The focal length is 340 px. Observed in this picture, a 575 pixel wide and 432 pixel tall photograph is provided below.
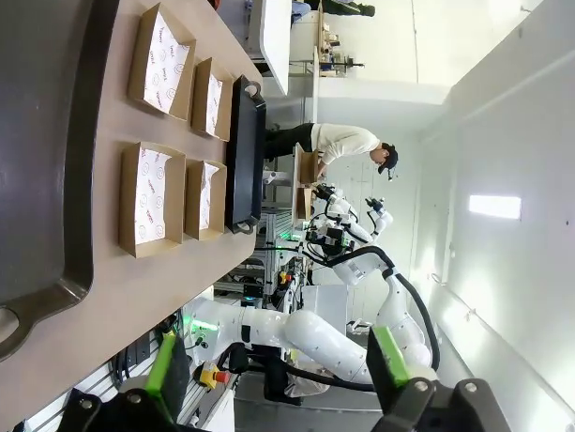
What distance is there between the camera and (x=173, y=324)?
0.791m

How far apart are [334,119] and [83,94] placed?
185.05 inches

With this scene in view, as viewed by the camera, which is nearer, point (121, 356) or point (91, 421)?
point (91, 421)

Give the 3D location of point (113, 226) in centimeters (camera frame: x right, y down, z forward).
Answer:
(-21.8, 1.2, 38.8)

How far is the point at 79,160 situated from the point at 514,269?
298.6cm

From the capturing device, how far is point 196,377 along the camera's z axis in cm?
101.8

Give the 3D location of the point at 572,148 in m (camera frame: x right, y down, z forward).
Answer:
(1.875, -0.458, 1.644)

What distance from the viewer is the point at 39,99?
0.802 ft

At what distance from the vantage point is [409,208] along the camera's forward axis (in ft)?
15.915

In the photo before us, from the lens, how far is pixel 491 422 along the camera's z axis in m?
0.070

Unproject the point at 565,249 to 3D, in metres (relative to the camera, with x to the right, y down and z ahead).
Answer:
(1.822, 0.202, 1.696)

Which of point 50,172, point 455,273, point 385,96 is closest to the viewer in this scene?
point 50,172

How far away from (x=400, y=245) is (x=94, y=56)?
504.3 centimetres

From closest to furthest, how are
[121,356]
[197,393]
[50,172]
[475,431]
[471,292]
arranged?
[475,431] < [50,172] < [121,356] < [197,393] < [471,292]

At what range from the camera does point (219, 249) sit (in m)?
0.821

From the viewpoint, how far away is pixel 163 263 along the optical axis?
1.760 feet

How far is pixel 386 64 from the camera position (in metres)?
4.181

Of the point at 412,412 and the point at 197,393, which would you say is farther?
the point at 197,393

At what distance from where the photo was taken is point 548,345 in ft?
5.605

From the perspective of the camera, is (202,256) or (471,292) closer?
(202,256)

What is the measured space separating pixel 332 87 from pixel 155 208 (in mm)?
4228

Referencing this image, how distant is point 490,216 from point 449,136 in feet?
5.169

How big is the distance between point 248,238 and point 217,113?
45.7 centimetres
